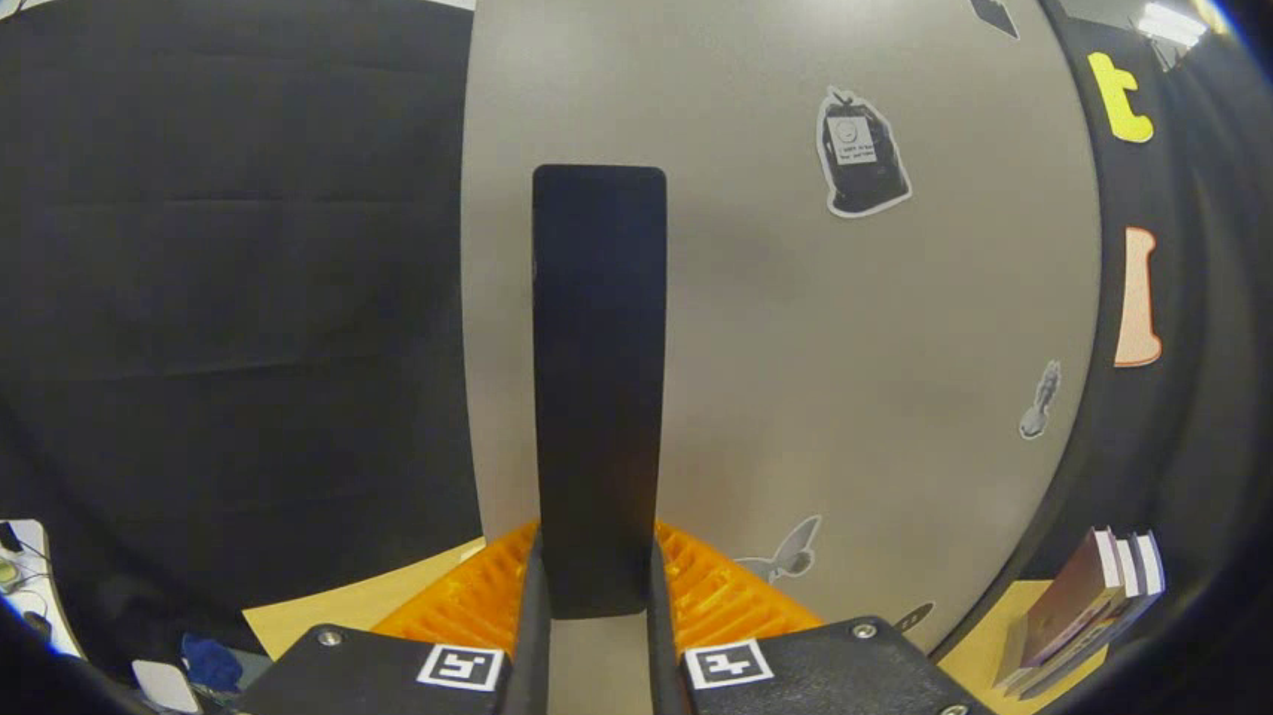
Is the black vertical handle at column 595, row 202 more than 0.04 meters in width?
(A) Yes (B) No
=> B
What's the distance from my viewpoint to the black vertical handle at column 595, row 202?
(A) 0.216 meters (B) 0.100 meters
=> B
